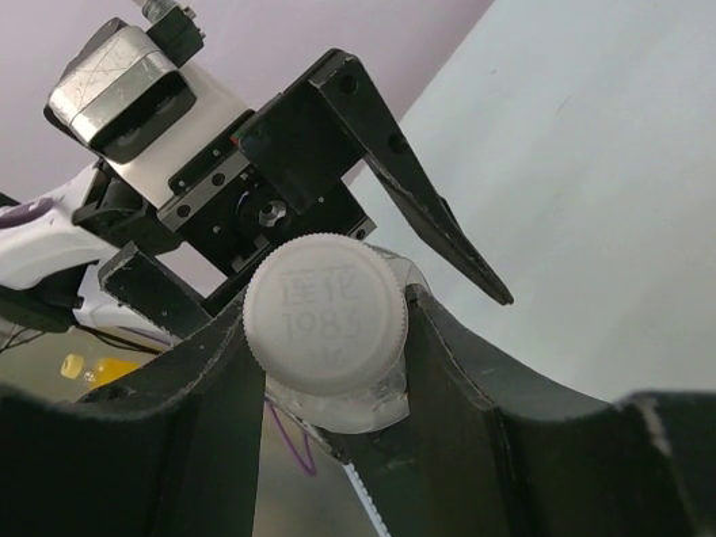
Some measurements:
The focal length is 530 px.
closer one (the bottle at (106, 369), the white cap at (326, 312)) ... the white cap
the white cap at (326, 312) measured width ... 1.3 inches
